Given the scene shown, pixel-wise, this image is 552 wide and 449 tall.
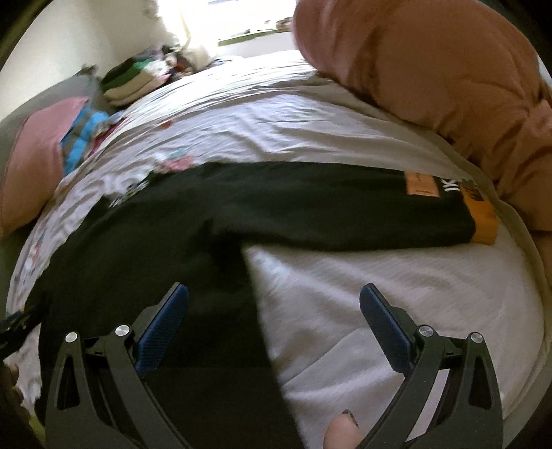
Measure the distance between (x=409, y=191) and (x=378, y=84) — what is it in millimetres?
241

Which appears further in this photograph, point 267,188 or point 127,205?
point 127,205

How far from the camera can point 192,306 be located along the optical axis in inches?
6.89

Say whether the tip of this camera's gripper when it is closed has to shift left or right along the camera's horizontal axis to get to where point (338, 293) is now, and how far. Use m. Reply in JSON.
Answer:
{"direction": "right", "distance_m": 0.051}

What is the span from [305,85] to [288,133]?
0.252 m

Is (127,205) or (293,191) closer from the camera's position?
(293,191)

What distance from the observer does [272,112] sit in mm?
412

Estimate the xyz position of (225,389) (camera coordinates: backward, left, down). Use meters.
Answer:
(-0.122, 0.037, 0.122)

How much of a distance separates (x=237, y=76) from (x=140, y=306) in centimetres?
98.1

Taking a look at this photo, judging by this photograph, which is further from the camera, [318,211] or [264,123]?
[264,123]

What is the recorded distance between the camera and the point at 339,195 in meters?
0.232

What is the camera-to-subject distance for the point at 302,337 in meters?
0.144

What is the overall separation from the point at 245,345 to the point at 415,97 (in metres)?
0.392

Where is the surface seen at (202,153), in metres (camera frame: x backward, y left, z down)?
(-0.361, 0.135, -0.137)

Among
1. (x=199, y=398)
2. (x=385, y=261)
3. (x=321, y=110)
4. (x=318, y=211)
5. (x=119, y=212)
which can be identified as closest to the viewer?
(x=199, y=398)

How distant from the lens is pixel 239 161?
320 mm

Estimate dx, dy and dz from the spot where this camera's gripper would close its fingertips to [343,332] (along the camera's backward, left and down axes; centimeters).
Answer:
(-1.1, -5.1, 4.3)

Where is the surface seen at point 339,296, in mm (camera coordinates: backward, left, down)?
(-157, -52, 55)

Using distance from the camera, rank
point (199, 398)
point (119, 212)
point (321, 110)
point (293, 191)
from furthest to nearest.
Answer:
point (321, 110) → point (119, 212) → point (293, 191) → point (199, 398)

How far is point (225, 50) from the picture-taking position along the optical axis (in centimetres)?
183.1

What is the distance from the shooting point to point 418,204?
7.80 inches

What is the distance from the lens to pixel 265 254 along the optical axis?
195 mm

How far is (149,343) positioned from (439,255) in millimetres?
231

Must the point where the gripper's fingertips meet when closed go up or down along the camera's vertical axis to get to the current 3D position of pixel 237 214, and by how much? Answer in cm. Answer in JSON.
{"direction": "up", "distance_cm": 5.0}

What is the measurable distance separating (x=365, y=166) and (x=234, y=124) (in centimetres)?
28.8

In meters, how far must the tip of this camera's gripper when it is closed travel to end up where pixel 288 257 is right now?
0.065

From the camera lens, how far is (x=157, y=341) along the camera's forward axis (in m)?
0.069
